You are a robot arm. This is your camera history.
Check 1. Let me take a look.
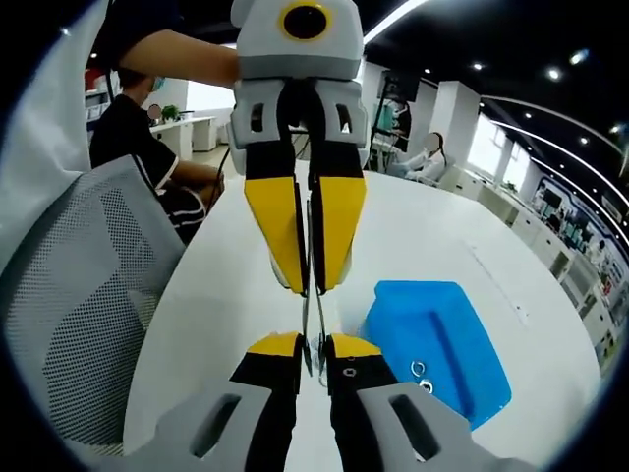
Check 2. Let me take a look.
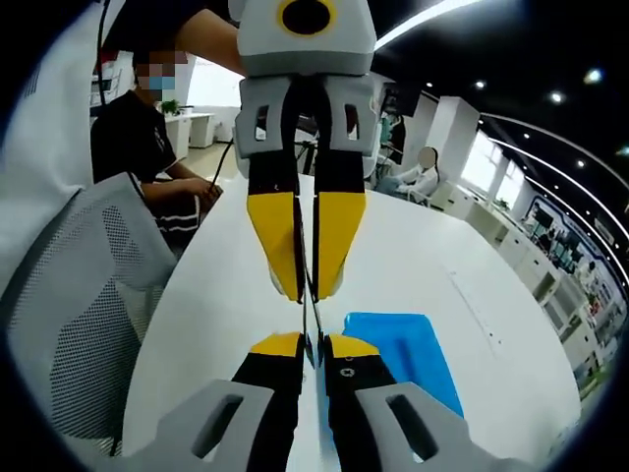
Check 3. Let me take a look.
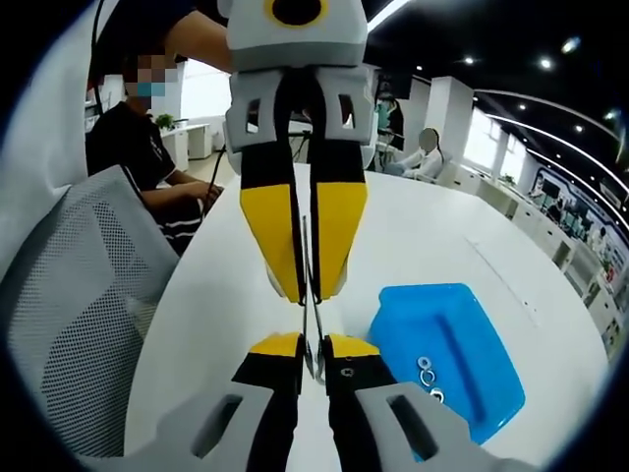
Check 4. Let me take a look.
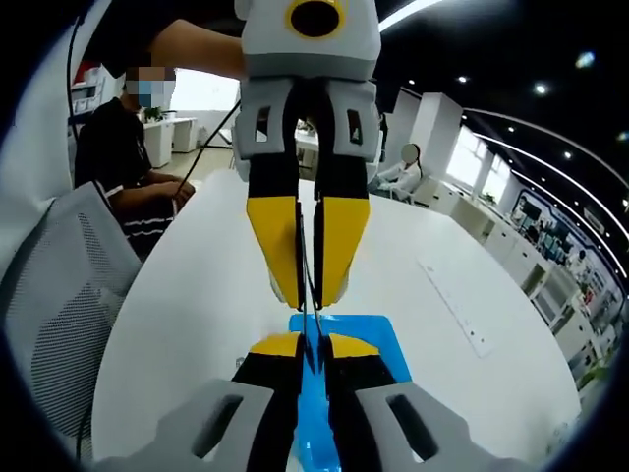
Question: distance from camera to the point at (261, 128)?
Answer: 0.095 metres

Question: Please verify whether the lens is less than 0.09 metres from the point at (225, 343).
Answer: Nope

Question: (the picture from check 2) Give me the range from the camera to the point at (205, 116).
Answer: 3.011 metres

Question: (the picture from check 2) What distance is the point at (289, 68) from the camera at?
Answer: 0.094 metres

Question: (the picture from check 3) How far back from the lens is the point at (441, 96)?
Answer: 2.795 metres

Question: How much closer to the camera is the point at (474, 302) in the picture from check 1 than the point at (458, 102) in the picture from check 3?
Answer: 2.401 metres

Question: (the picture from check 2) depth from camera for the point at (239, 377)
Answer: 0.061 metres

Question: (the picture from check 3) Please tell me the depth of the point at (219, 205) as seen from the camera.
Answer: 0.396 metres

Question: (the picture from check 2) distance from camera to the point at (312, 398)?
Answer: 0.174 metres

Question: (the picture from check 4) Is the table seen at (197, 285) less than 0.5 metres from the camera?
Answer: Yep

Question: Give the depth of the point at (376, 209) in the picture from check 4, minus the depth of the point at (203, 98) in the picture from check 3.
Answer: -2.491 metres

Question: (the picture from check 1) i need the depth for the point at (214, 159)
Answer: 3.053 metres

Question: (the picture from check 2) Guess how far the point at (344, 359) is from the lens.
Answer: 0.080 metres

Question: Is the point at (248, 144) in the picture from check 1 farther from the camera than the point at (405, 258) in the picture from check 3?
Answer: Nope

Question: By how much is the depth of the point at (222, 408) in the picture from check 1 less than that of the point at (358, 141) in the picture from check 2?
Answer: 0.051 metres

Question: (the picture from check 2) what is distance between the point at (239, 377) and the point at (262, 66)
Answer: 0.160 metres

